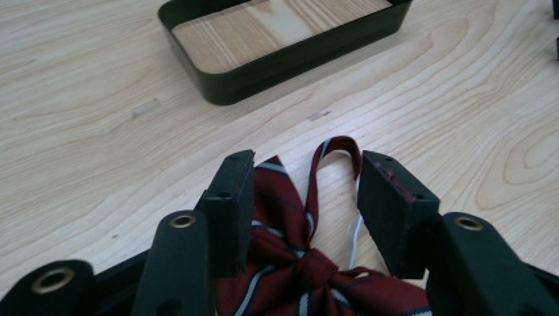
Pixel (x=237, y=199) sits 76 mm from the camera.
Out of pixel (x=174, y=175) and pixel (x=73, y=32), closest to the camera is pixel (x=174, y=175).
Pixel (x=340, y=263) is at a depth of 154 mm.
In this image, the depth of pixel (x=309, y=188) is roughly 172 mm.
